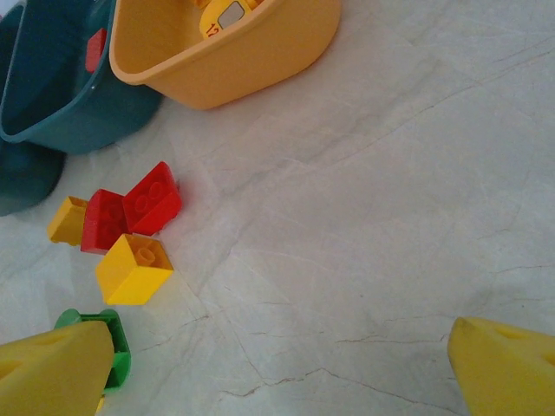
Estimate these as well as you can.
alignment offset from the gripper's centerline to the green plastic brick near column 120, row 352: left by 11.3 centimetres, down by 12.8 centimetres
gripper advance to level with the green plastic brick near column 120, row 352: 10.5 centimetres
